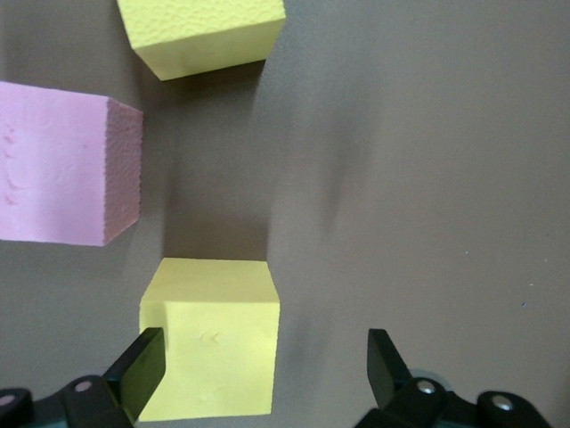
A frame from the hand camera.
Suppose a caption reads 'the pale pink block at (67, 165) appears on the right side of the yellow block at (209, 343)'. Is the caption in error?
yes
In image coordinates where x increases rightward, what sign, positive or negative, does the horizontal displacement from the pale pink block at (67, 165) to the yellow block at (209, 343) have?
positive
